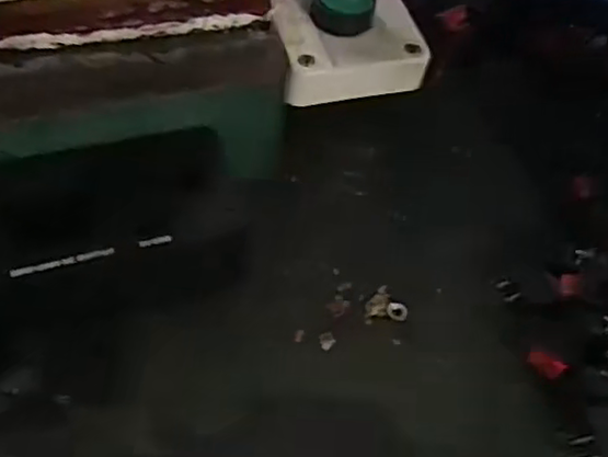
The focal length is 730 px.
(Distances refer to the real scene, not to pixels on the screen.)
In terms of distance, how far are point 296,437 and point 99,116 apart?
0.149 m

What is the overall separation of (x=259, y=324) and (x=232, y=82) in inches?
4.03

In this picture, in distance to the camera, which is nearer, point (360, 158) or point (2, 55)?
point (2, 55)

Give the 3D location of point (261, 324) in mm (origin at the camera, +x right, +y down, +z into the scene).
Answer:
(-18, 40, 308)

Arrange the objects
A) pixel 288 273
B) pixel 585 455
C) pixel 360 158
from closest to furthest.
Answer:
pixel 585 455, pixel 288 273, pixel 360 158

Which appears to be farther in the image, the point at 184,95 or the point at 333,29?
the point at 333,29

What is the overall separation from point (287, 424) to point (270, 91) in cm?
13.8

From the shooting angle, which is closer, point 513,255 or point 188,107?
point 188,107

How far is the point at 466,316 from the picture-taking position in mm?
316

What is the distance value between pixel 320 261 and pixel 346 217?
0.093 ft

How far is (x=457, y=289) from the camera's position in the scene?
32.4 cm

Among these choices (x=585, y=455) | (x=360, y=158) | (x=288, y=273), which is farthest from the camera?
(x=360, y=158)

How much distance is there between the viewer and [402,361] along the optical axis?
0.304 m

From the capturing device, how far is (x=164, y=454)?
27.4 centimetres

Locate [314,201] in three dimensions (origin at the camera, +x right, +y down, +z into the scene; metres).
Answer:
(0.005, -0.013, 0.347)

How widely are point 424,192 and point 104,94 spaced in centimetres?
15.6

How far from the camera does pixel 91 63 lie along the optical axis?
11.50 inches

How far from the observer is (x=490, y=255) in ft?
1.092

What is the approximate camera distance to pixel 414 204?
350 mm

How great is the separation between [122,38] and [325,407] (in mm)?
172

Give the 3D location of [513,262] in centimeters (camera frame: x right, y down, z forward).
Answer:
(9.3, 1.5, 32.9)

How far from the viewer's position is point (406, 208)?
34.9cm

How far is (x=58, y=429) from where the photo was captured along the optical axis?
27.0 centimetres
